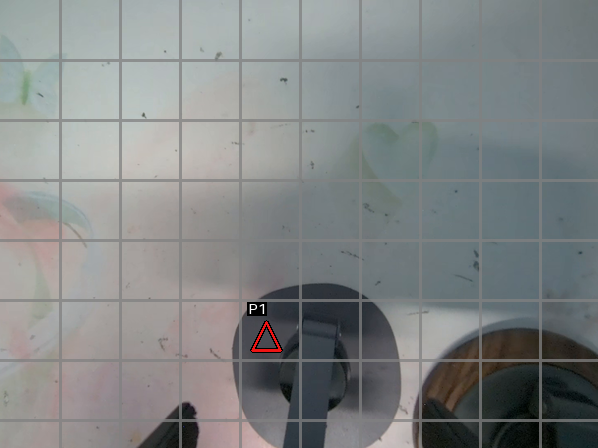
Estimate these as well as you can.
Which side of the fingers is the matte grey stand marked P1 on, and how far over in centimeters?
1.8 centimetres left
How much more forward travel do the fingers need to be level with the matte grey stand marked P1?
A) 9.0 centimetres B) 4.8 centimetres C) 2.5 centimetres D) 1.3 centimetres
B
